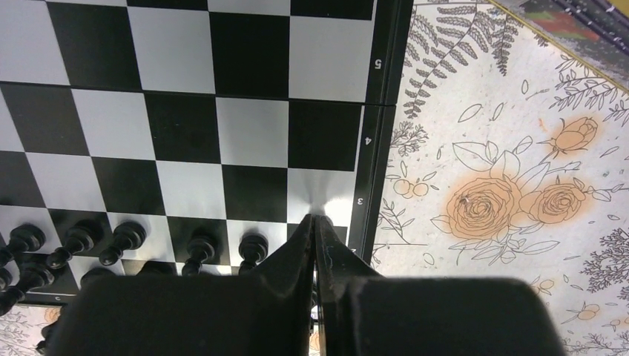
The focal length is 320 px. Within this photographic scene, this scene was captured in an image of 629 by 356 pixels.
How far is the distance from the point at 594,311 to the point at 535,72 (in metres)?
0.175

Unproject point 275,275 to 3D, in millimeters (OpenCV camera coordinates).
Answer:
(-10, 23, 77)

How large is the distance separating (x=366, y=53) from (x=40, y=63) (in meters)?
0.136

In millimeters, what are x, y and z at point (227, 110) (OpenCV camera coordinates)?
(-39, -31, 140)

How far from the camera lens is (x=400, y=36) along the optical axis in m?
0.126

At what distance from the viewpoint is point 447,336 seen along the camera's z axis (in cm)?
3.0

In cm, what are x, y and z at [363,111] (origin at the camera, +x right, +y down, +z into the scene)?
(2.0, -3.0, 14.0)

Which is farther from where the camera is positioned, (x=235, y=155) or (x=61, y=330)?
(x=235, y=155)

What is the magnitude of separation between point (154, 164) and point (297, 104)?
0.247 feet

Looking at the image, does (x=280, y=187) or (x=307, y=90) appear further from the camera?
(x=280, y=187)

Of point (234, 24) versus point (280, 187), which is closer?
point (234, 24)

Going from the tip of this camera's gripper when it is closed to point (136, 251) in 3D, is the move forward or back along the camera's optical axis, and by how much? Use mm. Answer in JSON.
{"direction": "forward", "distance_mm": 29}

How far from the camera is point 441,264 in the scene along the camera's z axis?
0.198 meters

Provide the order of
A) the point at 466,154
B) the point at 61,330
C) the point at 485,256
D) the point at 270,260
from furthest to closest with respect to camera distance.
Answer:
the point at 485,256
the point at 466,154
the point at 270,260
the point at 61,330

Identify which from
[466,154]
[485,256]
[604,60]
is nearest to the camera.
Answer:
[604,60]

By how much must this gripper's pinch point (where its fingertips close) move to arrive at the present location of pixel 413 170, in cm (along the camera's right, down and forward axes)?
(5.1, -2.4, 2.0)

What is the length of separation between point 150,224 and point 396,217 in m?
0.134

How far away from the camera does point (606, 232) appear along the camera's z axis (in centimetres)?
18.4

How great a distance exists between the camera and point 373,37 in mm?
126

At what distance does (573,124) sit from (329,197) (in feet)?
0.410

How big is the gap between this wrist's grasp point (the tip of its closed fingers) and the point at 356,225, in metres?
0.028

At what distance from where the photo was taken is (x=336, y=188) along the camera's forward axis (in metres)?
0.157

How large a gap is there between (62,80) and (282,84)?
0.095 meters

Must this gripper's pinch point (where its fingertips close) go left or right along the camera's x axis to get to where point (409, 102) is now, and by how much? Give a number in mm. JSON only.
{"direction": "right", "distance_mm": 45}

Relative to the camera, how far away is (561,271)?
198mm

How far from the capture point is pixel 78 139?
0.486ft

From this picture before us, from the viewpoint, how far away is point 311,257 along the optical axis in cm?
9.9
